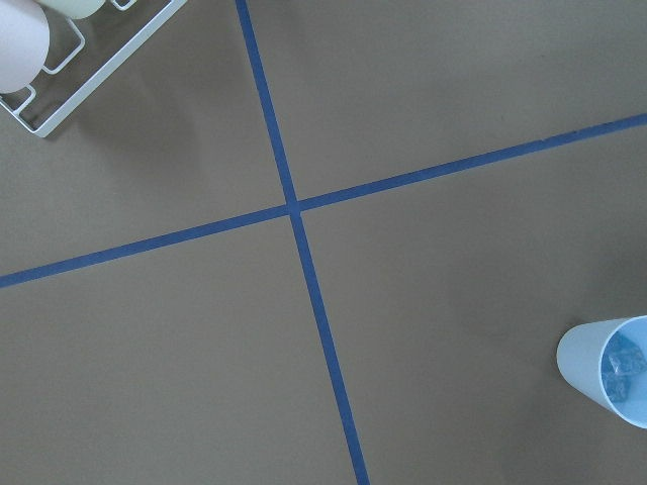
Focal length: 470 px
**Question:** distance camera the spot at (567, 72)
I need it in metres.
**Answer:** 0.434 metres.

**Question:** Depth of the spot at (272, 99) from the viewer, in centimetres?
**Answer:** Depth: 43.2 centimetres.

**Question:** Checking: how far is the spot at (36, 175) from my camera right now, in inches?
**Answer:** It's 16.7 inches away.

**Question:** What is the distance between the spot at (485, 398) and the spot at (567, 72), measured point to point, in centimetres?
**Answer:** I get 30.6 centimetres.

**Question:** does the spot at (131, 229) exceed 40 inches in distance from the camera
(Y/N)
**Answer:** N.

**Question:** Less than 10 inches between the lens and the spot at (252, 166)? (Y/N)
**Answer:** N.

